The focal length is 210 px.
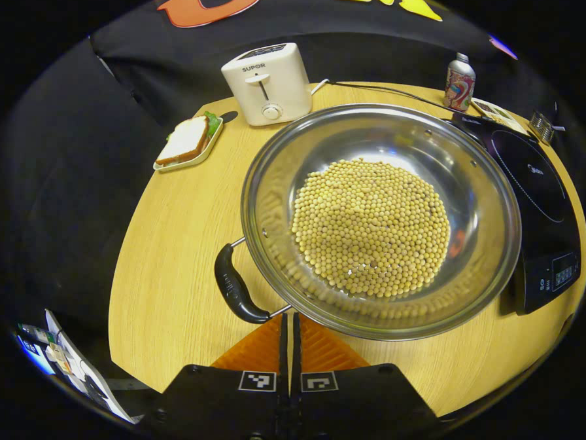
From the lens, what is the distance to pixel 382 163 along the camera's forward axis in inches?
9.28

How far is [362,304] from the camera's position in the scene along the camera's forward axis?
6.21 inches

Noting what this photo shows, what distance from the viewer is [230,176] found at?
11.64 inches

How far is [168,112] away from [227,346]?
730mm

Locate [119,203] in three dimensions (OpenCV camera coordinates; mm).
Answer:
(-523, -63, 470)

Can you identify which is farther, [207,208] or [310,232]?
[207,208]

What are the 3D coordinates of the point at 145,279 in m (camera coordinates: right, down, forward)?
(-0.211, 0.093, 0.234)

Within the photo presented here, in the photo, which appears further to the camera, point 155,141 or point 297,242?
point 155,141

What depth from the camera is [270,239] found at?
0.179m

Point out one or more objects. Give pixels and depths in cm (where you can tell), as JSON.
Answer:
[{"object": "white toaster", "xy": [268, 82], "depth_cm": 24.9}, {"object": "small tray", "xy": [206, 152], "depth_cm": 32.1}, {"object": "induction cooktop", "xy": [533, 186]}, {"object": "printed bottle", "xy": [459, 82]}, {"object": "bench", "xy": [167, 252], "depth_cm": 24.9}, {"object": "pot", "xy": [382, 219], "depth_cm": 20.4}]

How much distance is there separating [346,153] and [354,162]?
0.054ft

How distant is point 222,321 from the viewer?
187 mm

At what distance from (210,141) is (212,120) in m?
0.069

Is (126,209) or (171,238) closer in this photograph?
(171,238)

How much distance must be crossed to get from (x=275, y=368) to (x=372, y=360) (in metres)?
0.124

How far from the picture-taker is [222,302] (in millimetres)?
198

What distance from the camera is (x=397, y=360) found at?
13.3 cm

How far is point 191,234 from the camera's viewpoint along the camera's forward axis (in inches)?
10.04
